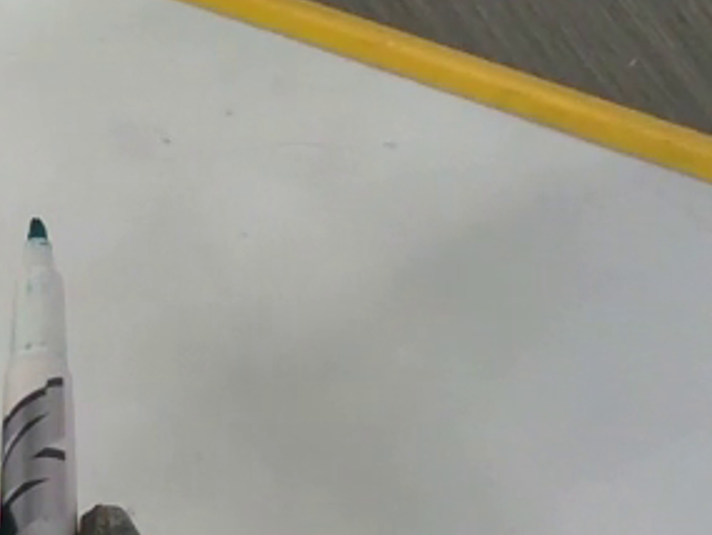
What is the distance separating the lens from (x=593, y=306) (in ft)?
0.889

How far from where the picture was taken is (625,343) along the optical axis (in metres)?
0.274

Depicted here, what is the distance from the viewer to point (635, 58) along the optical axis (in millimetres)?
457

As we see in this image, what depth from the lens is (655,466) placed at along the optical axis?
28.6cm

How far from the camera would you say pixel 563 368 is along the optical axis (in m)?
0.279

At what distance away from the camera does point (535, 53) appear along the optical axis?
453 mm

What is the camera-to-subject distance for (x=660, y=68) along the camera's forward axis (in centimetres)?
45.8

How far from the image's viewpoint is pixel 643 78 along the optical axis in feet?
1.495

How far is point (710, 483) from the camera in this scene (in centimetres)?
28.6
